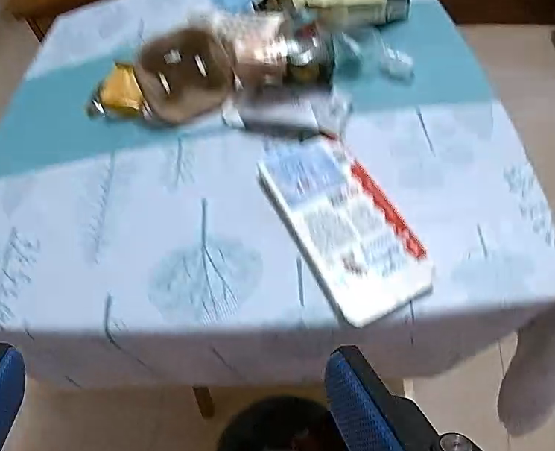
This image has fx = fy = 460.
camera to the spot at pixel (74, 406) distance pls 1.041 metres
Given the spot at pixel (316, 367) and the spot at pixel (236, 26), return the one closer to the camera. the spot at pixel (316, 367)
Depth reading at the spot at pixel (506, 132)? 0.453 metres
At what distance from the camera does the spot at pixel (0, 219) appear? 0.485 metres
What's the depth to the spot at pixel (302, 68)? 0.494 metres
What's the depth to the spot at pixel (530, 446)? 0.831 metres
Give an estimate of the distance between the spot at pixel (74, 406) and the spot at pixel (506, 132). 1.122 metres
